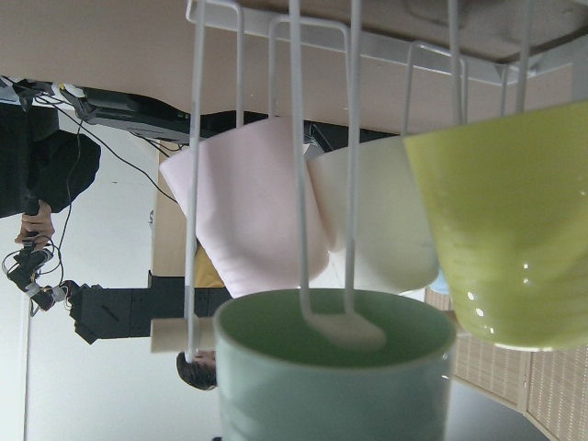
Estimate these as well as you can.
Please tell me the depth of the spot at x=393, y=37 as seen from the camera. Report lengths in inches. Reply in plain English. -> The image puts the spot at x=393, y=37 at a depth of 10.8in.
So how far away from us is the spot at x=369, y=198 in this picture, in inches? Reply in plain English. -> The distance between the lens and the spot at x=369, y=198 is 8.5in.
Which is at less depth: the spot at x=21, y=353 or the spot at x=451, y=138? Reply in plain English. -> In this photo, of the spot at x=21, y=353 and the spot at x=451, y=138, the one closer to the camera is the spot at x=451, y=138.
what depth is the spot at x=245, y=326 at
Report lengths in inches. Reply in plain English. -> Measured from the camera, the spot at x=245, y=326 is 6.3in away.
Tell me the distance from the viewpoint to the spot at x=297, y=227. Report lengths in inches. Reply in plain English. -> The scene depth at the spot at x=297, y=227 is 7.9in.
